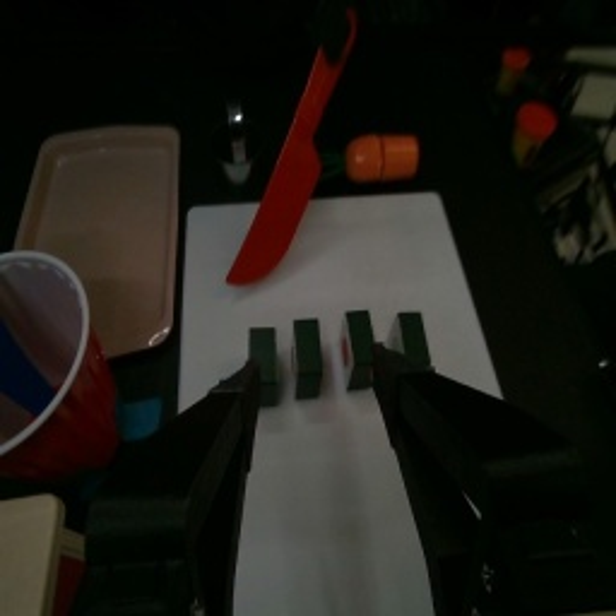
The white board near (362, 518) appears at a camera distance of 27.2 cm.
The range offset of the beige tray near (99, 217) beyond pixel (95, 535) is 29.5 cm.
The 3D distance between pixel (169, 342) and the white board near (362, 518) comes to 18.6 cm.
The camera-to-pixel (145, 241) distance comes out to 35.4 cm.
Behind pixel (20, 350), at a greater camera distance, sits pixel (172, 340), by 8.9 cm.
